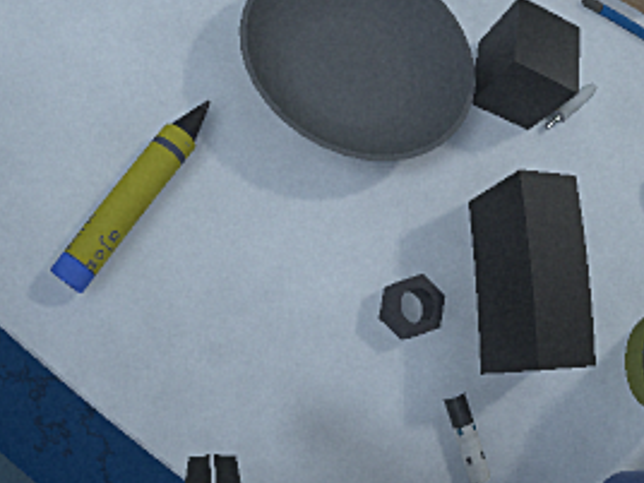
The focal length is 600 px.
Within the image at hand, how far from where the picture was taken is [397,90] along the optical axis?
0.989 feet

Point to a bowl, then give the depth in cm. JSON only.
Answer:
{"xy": [356, 56], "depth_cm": 30.0}

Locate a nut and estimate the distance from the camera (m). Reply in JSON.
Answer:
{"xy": [426, 299], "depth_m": 0.275}

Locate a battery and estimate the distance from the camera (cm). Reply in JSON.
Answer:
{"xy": [467, 438], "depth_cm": 26.2}

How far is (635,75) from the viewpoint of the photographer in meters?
0.362

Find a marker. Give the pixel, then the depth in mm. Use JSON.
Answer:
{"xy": [128, 200], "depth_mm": 240}

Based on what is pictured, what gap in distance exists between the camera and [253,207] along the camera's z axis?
271 millimetres

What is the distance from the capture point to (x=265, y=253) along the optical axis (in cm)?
26.8

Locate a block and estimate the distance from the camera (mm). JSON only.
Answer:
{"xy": [532, 275], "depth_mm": 245}

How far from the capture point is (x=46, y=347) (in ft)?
0.766

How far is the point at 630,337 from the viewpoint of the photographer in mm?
310

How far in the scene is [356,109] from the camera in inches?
11.52

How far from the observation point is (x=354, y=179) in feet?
0.944
